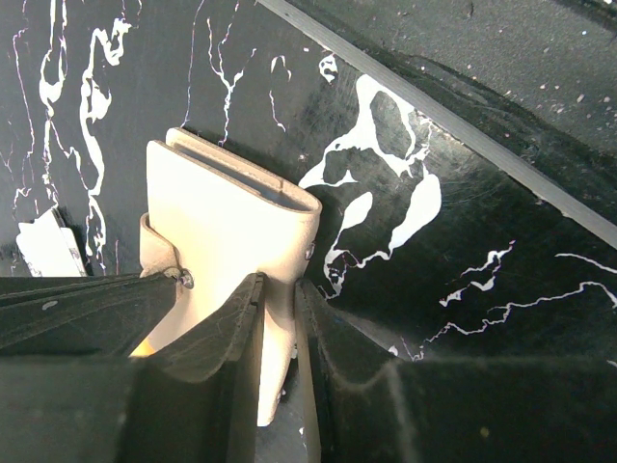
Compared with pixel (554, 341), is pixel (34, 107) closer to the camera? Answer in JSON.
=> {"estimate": false}
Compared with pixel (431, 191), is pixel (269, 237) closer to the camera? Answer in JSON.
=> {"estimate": false}
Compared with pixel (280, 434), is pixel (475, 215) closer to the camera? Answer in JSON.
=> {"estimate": true}
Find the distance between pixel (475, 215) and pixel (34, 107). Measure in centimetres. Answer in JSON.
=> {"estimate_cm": 24}
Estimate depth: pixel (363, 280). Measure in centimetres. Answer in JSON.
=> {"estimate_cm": 14}
